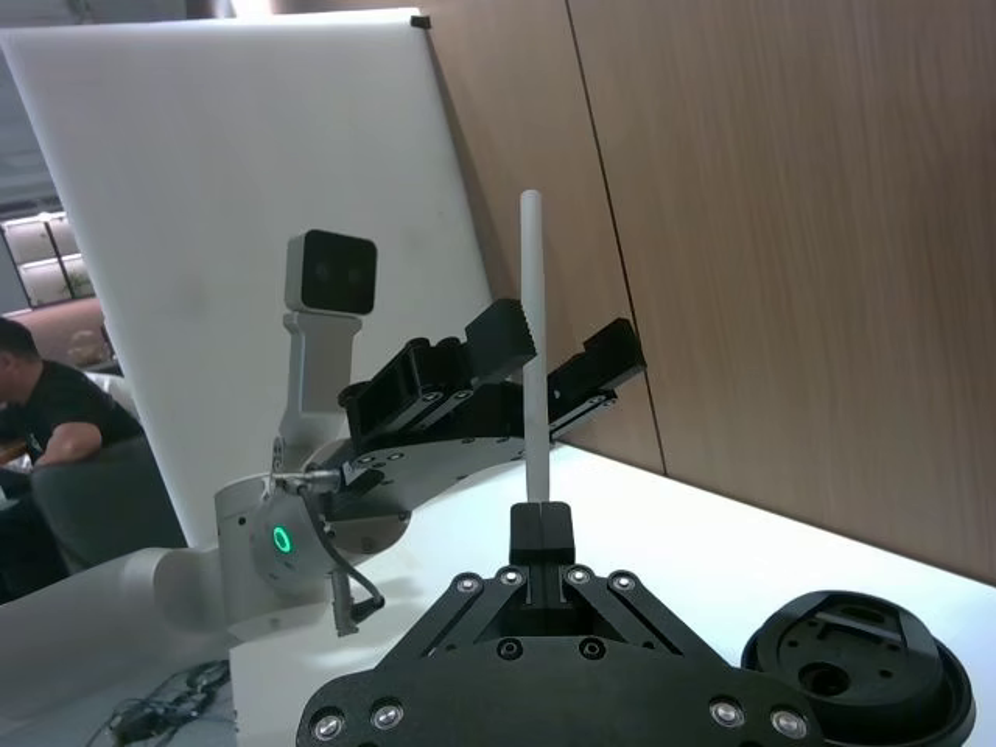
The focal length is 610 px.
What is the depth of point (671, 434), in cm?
70.4
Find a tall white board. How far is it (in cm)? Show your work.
Pixel: (234, 187)
Edge pixels: (96, 290), (454, 154)
Size in the image = √((454 − 96)² + (290 − 154)²) = 383 px
True size ≈ 51.9 cm
Depth = focal length × true size ÷ size in the image = 610 × 51.9 ÷ 383 = 82.7 cm
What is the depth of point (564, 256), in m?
0.78
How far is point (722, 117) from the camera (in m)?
0.51
